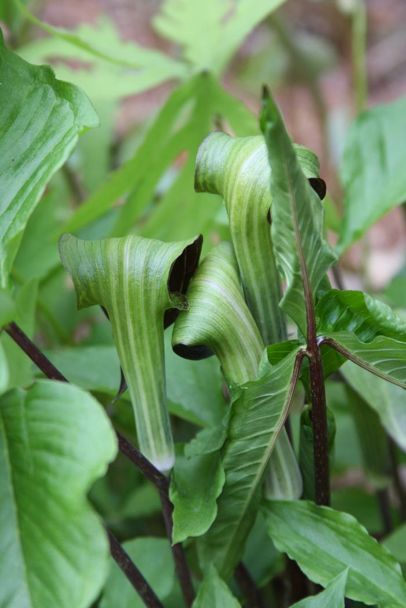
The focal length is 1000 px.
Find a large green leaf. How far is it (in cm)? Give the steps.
Position in the image: (294, 219)
Opposite edges: (267, 95), (305, 333)
Size in the image = sqrt((305 - 267)**2 + (333 - 95)**2) = 241 px
True size ~ 8.8 cm
Distance from the camera = focal length * true size / size in the image = 1000 * 8.8 / 241 = 36.5 cm
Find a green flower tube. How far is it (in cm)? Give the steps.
Position in the image: (231, 347)
Opposite edges: (201, 263), (287, 498)
Size in the image = sqrt((287 - 201)**2 + (498 - 263)**2) = 250 px
True size ~ 10.4 cm
Distance from the camera = focal length * true size / size in the image = 1000 * 10.4 / 250 = 41.6 cm
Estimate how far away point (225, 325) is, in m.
0.405
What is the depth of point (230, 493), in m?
0.437
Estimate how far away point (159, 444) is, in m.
0.428
